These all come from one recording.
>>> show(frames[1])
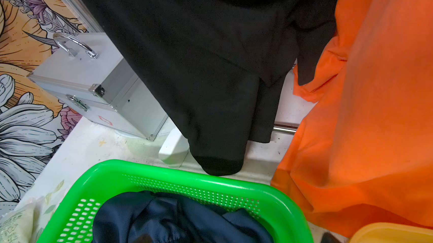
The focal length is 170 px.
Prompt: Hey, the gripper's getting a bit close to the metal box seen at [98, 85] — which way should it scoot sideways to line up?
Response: left

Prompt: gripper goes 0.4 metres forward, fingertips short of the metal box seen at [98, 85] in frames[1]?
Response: no

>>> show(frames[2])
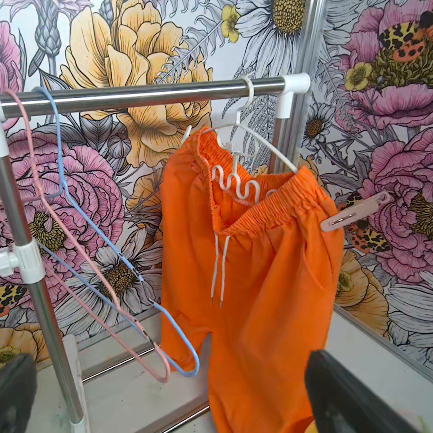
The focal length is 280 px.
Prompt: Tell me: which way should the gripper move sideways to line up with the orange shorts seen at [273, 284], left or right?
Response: right

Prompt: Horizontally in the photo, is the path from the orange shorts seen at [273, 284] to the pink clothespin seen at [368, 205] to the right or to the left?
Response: right

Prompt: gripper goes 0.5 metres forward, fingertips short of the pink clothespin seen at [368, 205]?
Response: no

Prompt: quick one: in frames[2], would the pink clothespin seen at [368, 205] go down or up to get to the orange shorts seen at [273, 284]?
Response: down

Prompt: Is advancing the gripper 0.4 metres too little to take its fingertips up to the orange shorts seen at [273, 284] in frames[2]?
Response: no

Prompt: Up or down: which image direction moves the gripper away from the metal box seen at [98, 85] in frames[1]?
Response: down

